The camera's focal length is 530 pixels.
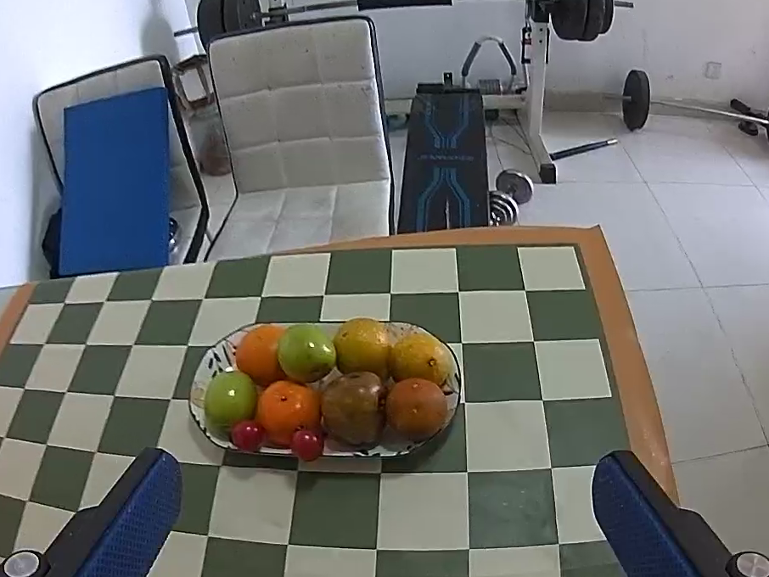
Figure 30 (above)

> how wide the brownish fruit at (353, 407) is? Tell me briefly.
About 5.5 cm, judging by the image.
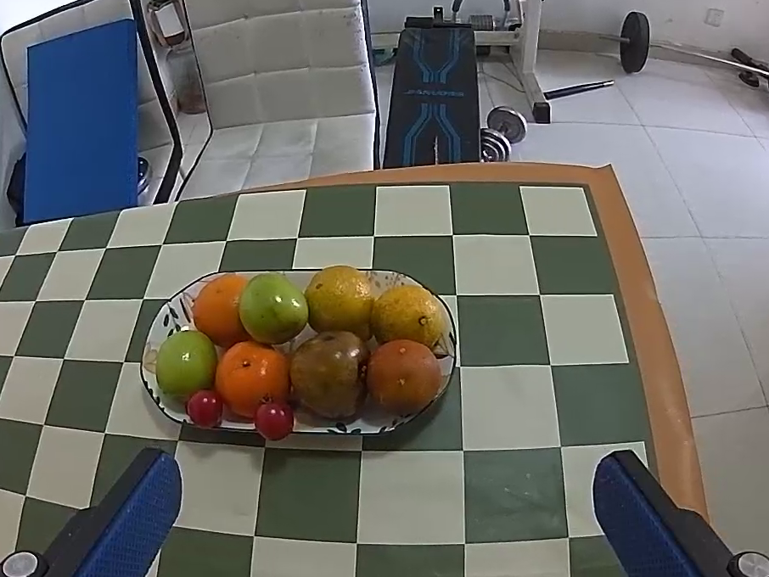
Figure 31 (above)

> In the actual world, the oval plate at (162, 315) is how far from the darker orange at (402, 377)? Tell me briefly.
Approximately 24.3 cm.
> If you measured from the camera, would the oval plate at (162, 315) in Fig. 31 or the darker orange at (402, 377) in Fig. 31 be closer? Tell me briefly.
I'd say the darker orange.
